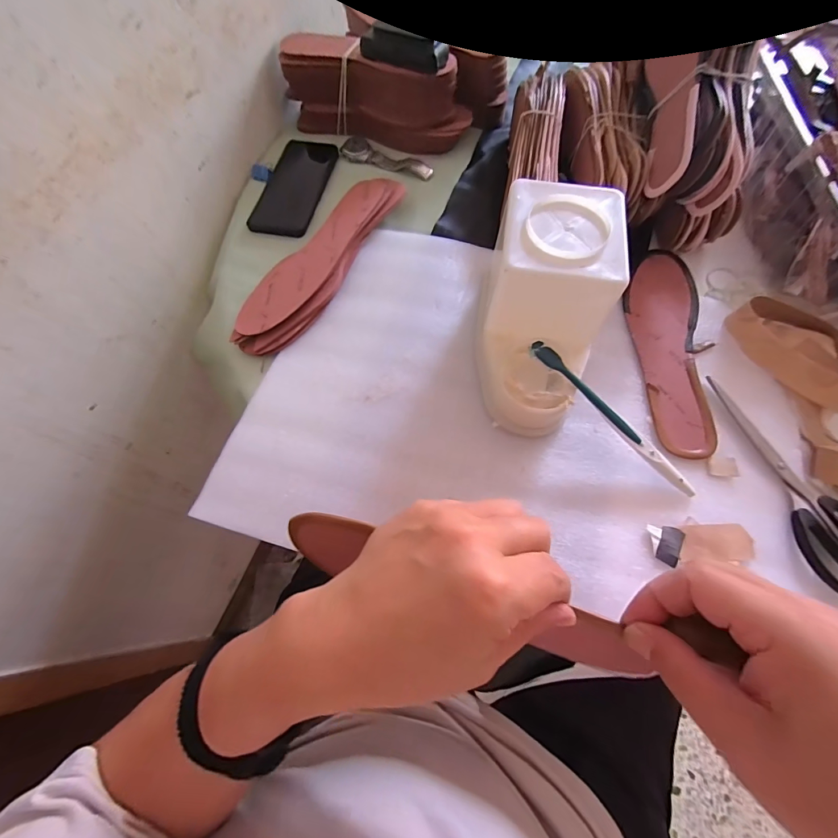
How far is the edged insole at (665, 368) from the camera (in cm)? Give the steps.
Edge pixels: (653, 250), (682, 459)
Actual size across the line of sight ≈ 21.8 cm
Apparent size = √((682 - 653)² + (459 - 250)²) = 211 px
Focal length ≈ 390 px
Depth = focal length × actual size / apparent size = 390 × 21.8 / 211 = 40.3 cm
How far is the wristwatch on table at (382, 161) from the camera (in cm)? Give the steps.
Edge pixels: (340, 147), (433, 171)
Actual size across the line of sight ≈ 13.2 cm
Apparent size = √((433 - 340)² + (171 - 147)²) = 96 px
Depth = focal length × actual size / apparent size = 390 × 13.2 / 96 = 53.6 cm
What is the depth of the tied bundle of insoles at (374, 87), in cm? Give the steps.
Edge pixels: (284, 76), (472, 113)
Actual size across the line of sight ≈ 25.5 cm
Apparent size = √((472 - 284)² + (113 - 76)²) = 192 px
Depth = focal length × actual size / apparent size = 390 × 25.5 / 192 = 51.8 cm
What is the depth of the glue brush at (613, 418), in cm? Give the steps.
Edge pixels: (532, 343), (695, 493)
Actual size across the line of sight ≈ 19.0 cm
Apparent size = √((695 - 532)² + (493 - 343)²) = 222 px
Depth = focal length × actual size / apparent size = 390 × 19.0 / 222 = 33.4 cm
